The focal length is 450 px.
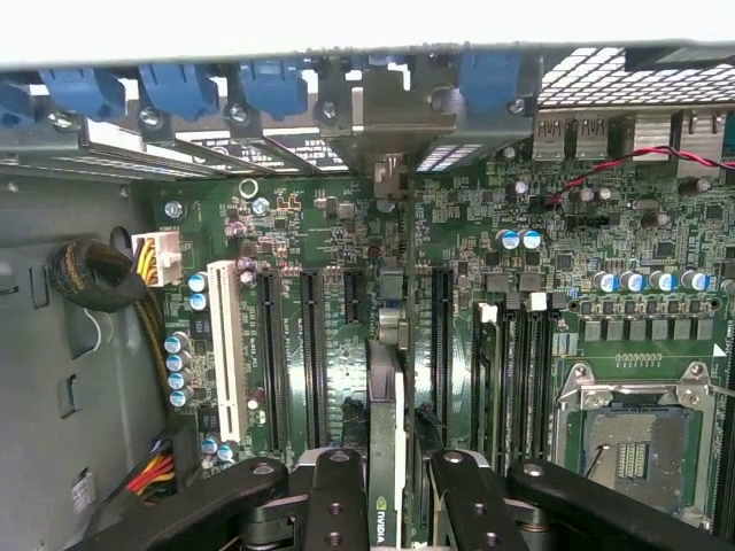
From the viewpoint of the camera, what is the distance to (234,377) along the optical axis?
0.214m

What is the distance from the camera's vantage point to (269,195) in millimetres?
212

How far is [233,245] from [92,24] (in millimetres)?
159

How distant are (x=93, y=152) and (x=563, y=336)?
0.664ft

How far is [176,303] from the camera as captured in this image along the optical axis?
220 mm

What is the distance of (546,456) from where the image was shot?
22.5 cm

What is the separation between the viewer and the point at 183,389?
0.221 metres

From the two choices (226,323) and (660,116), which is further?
(226,323)

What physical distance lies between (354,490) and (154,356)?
16.7cm

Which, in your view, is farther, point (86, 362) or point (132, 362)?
point (132, 362)

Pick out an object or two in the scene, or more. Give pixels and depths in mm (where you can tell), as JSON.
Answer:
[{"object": "empty processor socket", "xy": [637, 443], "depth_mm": 222}, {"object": "gpu", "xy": [386, 403]}]

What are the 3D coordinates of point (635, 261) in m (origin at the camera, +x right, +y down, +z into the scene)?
(0.126, -0.009, 0.210)

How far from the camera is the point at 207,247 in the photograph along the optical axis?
21.6cm

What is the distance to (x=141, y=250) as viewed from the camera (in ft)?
0.622

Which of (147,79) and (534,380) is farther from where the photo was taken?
(534,380)

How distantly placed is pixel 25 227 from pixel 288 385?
0.127m

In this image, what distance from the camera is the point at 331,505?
3.31 inches

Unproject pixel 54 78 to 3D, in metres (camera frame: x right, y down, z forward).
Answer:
(-0.061, -0.040, 0.087)
